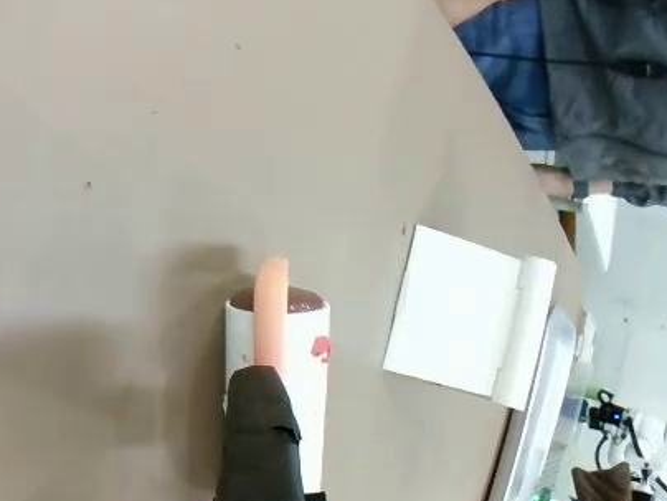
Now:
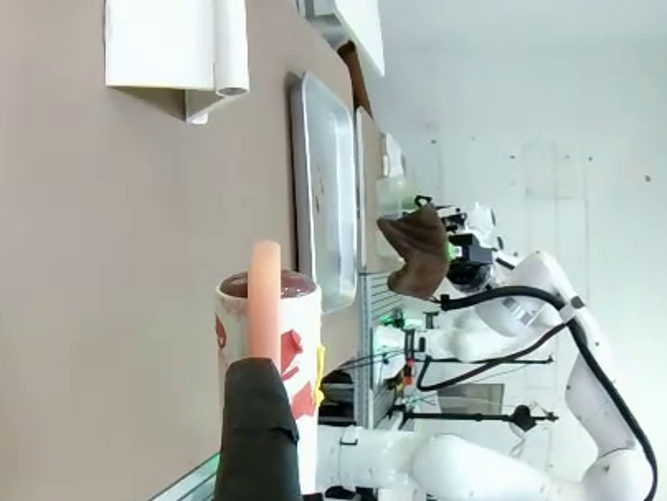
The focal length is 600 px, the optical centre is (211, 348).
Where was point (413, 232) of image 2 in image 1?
[601, 489]
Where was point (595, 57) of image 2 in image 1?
out of view
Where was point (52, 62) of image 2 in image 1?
[340, 350]
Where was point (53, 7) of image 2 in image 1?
[357, 281]
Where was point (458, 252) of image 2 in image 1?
out of view
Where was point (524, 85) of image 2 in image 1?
out of view
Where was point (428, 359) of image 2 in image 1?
out of view
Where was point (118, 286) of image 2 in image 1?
out of view
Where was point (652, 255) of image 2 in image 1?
out of view
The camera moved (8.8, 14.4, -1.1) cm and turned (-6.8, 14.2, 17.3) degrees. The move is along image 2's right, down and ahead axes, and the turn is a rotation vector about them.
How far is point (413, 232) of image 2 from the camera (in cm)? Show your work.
Match in image 1: (601, 489)
Lens distortion: too large to triangulate
Depth ≈ 88.2 cm
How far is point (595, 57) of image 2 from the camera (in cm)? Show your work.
Match in image 1: out of view, so can't triangulate
Depth ≈ 295.9 cm
